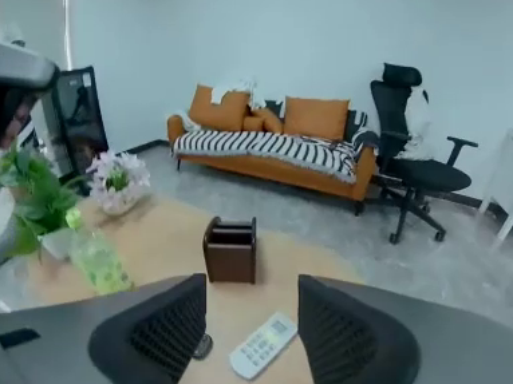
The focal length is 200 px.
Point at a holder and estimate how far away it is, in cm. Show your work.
Location: (229, 249)
Edge pixels: (202, 250), (256, 250)
Size in the image = 256 - 202 = 54 px
Real size ≈ 10.4 cm
Distance = focal length * real size / size in the image = 200 * 10.4 / 54 = 38.5 cm
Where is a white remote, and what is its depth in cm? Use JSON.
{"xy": [263, 345], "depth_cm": 29.6}
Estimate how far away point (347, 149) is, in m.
1.345
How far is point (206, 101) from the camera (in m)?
1.714
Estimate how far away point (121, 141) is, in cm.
219.6
